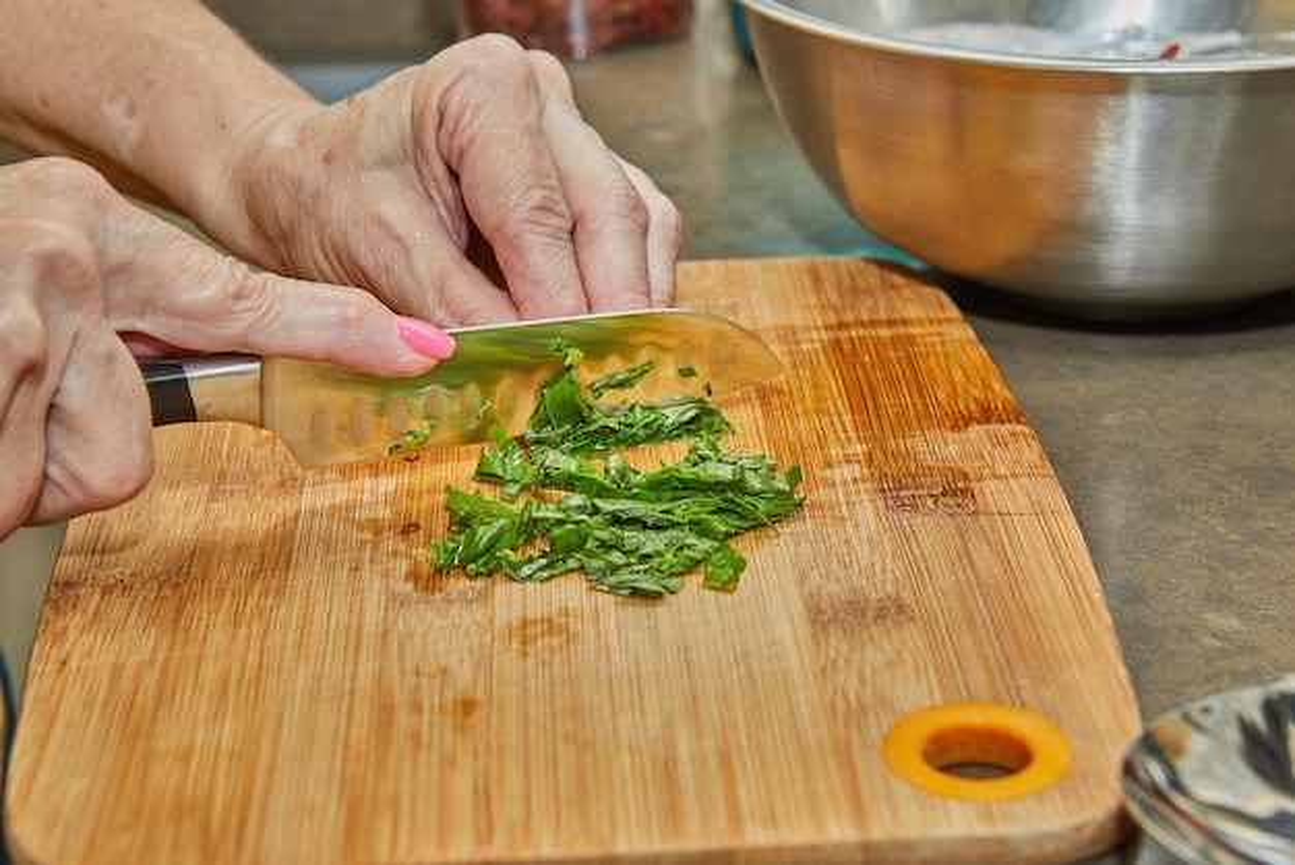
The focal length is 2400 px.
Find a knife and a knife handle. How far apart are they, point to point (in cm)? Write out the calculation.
Knife: pixel (452, 383), depth ≈ 62.5 cm
Knife handle: pixel (203, 388), depth ≈ 58.5 cm
Offset across the image ≈ 5.7 cm
Depth offset = 62.5 − 58.5 = 4.0 cm
Straight-line distance = √(offset across the image² + depth offset²) = √(5.7² + 4.0²) = 7.0 cm
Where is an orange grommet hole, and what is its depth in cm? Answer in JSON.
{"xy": [977, 752], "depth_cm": 52.1}
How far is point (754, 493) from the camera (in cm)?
60.2
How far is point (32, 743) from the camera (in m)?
0.522
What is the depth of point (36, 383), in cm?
53.9
